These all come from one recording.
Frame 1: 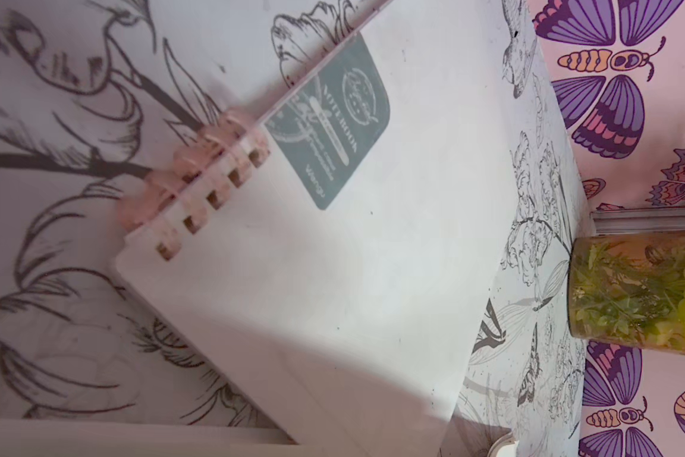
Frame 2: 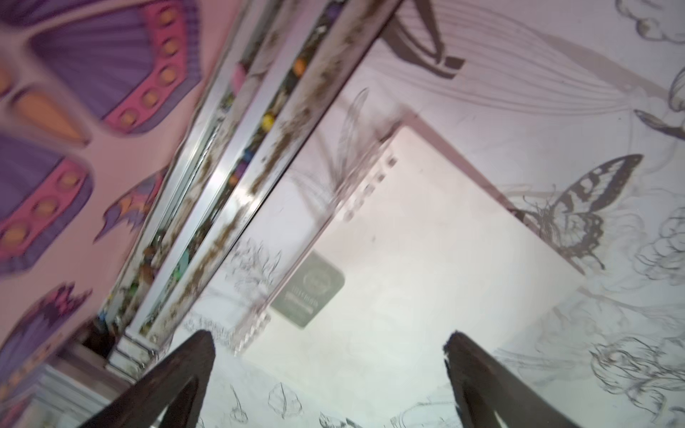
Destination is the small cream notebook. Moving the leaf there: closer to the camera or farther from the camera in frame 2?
closer

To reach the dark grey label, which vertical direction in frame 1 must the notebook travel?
up

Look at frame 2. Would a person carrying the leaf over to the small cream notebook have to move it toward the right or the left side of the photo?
right

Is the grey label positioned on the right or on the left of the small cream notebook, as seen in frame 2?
left

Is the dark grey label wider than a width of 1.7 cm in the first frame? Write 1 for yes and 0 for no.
1

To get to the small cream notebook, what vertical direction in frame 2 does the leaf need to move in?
up

